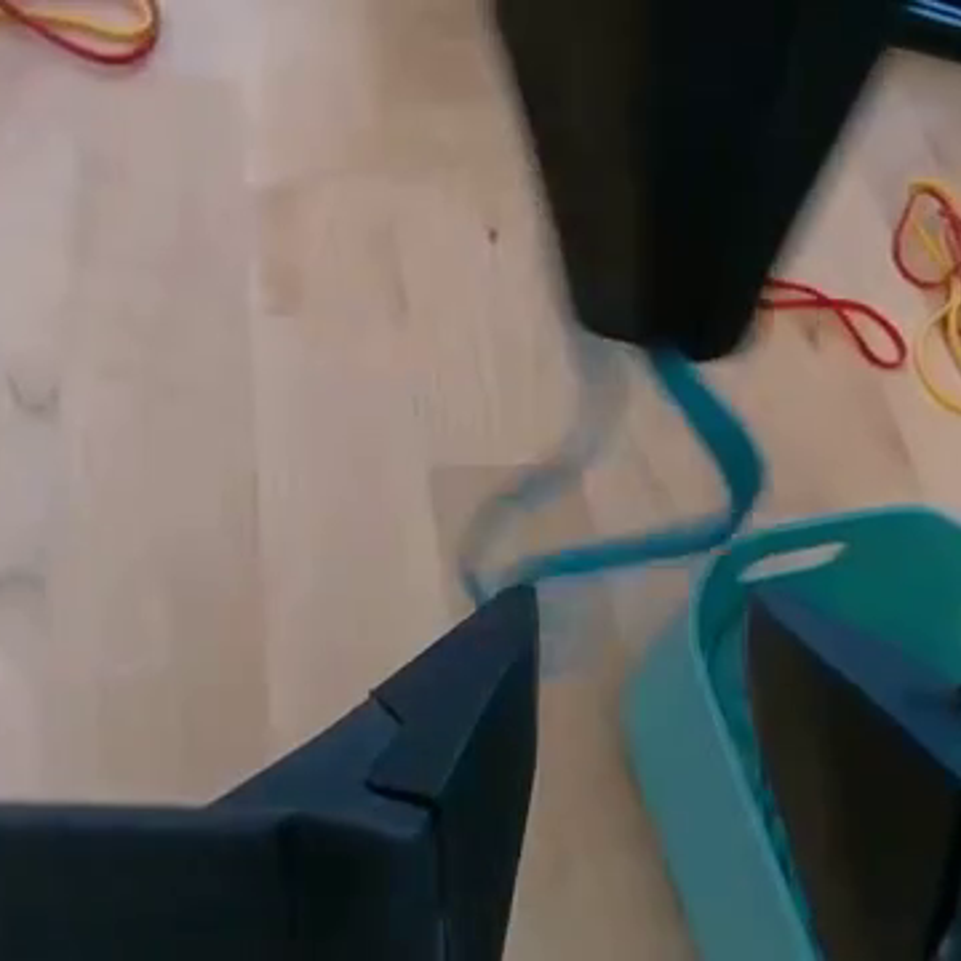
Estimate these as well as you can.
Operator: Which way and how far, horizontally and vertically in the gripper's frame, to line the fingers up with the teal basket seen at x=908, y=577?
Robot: 8.5 cm to the right and 5.0 cm down
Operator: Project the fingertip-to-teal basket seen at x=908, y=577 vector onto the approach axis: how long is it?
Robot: 12.1 cm
